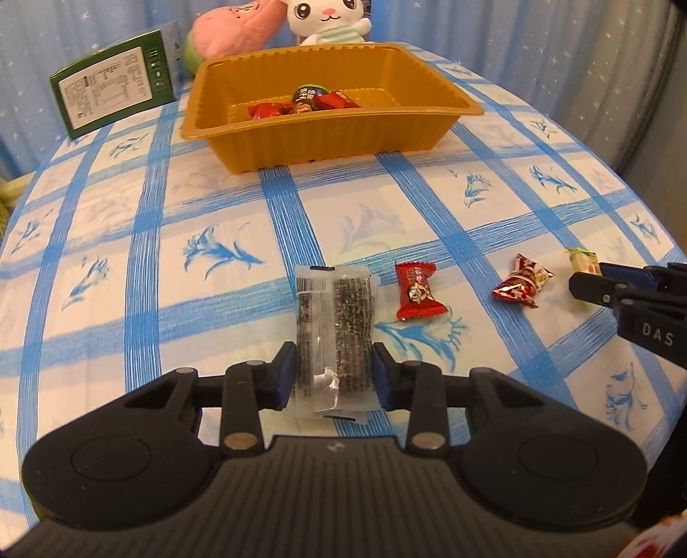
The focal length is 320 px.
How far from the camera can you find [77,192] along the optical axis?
27.6 cm

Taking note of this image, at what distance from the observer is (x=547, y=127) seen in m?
0.39

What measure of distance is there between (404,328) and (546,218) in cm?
19.3

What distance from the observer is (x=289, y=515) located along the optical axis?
0.04 m

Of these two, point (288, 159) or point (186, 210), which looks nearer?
point (186, 210)

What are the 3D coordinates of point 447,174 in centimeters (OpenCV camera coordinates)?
(10.9, -9.4, 28.8)

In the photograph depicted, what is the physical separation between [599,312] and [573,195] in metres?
0.16

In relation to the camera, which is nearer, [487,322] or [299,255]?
[487,322]

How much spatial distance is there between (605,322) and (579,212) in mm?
137

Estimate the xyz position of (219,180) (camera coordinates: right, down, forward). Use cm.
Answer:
(-10.8, -8.5, 27.7)

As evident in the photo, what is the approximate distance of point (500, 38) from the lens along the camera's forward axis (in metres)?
0.60

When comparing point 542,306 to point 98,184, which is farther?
point 98,184

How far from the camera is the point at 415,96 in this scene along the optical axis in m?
0.34

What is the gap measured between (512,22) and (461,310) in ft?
2.83

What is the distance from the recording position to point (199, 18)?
1.333 ft

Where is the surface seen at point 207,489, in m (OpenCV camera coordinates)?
(-0.023, 0.039, 0.045)

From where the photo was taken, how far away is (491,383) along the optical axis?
0.08 m

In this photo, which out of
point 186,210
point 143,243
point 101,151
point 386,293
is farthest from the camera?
point 101,151

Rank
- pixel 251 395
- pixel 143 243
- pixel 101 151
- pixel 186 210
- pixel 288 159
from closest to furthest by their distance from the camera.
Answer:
1. pixel 251 395
2. pixel 143 243
3. pixel 186 210
4. pixel 288 159
5. pixel 101 151

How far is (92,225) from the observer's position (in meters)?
0.24

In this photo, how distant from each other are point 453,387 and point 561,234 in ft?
0.80

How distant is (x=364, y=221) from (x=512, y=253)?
123mm

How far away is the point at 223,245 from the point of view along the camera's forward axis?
0.753 feet
